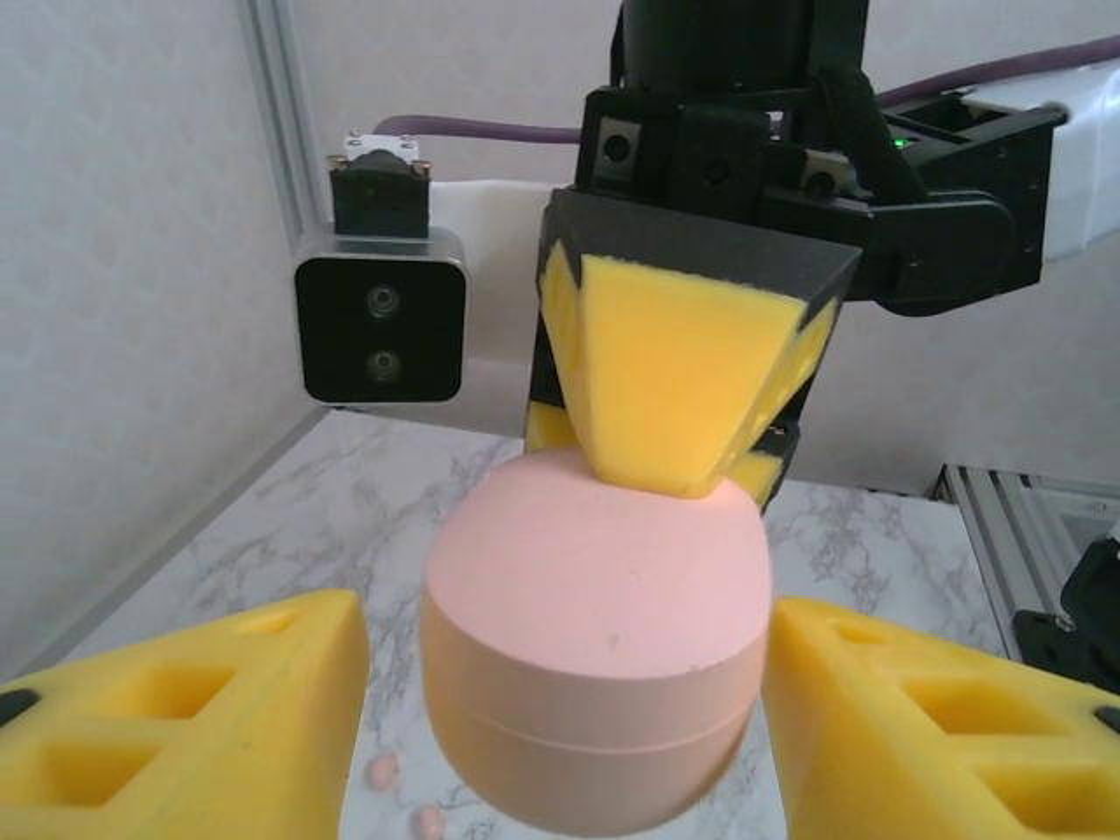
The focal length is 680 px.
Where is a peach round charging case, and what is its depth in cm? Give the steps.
Location: (597, 613)
Endpoints: (420, 620), (761, 669)
Size in pixels = sqrt((761 - 420)**2 + (669 - 620)**2) = 345 px
Real size ~ 3.6 cm
Depth = focal length * real size / size in pixels = 680 * 3.6 / 345 = 7.1 cm
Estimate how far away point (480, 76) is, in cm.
65.9
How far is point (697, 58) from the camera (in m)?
0.193
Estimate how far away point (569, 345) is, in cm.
10.8
